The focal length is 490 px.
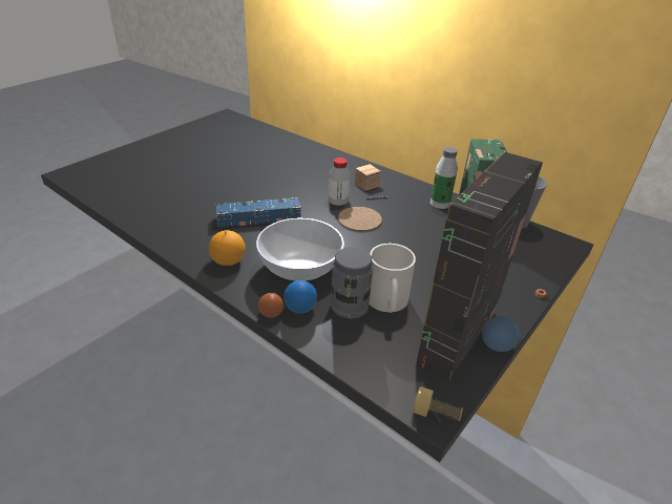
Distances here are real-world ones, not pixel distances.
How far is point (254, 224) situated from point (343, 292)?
1.160ft

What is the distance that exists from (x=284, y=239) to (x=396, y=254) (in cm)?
24.3

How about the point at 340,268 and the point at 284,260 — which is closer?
the point at 340,268

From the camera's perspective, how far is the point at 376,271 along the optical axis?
2.793ft

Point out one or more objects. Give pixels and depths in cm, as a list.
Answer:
- mug (390,277): 84.4 cm
- ball (271,305): 83.8 cm
- bottle (339,183): 114.4 cm
- cube (368,176): 121.8 cm

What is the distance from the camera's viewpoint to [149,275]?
223.4cm

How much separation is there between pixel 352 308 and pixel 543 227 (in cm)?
54.0

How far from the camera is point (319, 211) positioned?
1.153 m

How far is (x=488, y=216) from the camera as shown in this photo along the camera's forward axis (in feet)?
1.978

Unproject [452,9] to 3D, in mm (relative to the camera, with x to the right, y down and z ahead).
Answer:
(267, -560, 1168)

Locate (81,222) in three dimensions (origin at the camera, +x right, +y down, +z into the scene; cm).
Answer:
(-136.2, -16.0, 256.0)

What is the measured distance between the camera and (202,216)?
1.115m

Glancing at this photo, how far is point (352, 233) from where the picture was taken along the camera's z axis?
1.086 meters

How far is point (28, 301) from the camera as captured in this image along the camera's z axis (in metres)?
2.056

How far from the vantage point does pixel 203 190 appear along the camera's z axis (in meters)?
1.211

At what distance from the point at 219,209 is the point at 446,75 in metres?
0.653

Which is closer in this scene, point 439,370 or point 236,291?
point 439,370

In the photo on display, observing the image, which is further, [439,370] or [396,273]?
[396,273]
